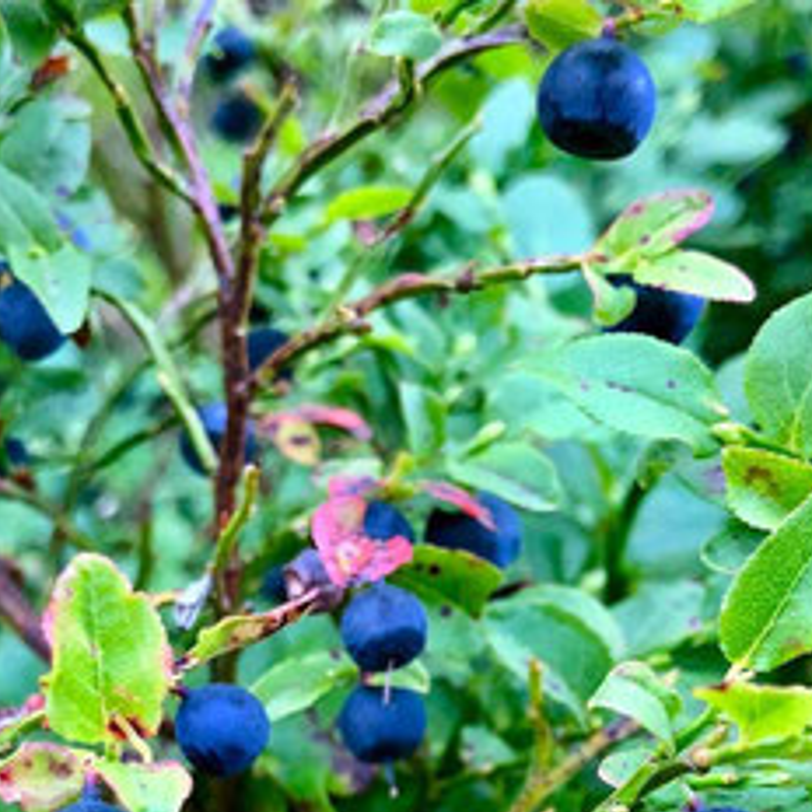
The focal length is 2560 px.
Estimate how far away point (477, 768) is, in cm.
20.4
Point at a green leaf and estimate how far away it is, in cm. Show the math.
Position in the image: (635, 386)
Opposite edges: (526, 362), (722, 414)
Size in the image = √((722 − 526)² + (414 − 362)²) = 203 px
Actual size ≈ 1.4 cm
Depth = focal length × actual size ÷ size in the image = 2560 × 1.4 ÷ 203 = 17.7 cm
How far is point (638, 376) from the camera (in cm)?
17.7
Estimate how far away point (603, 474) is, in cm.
22.3
